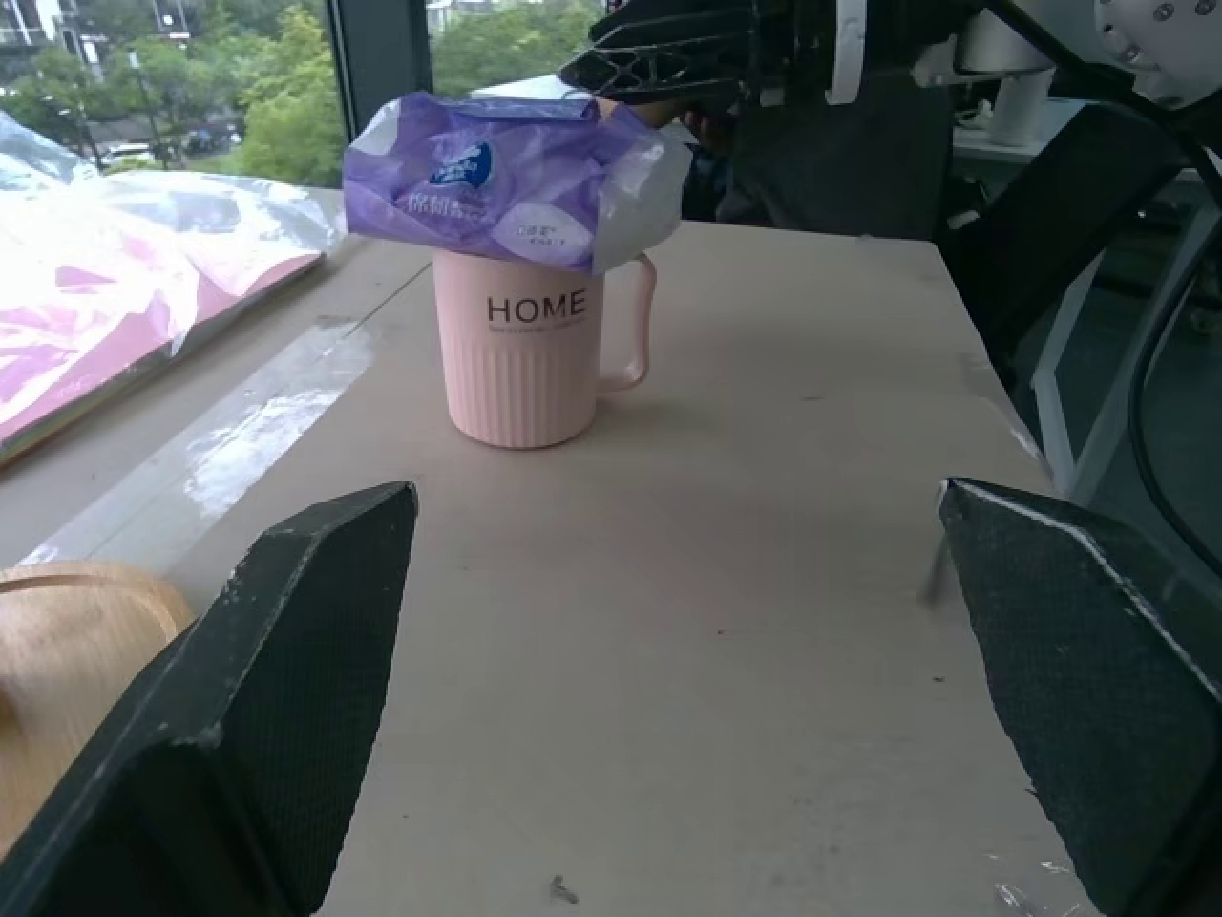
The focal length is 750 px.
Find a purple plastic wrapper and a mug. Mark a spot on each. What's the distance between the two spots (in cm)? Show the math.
Purple plastic wrapper: at (516, 180), depth ≈ 28.3 cm
Mug: at (520, 325), depth ≈ 32.3 cm
Gap across the image ≈ 4.8 cm
Depth gap = 32.3 - 28.3 = 4.0 cm
Distance = √(gap across the image² + depth gap²) = √(4.8² + 4.0²) = 6.2 cm
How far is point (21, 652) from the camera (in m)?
0.239
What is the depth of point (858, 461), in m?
0.354
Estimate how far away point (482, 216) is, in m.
0.289
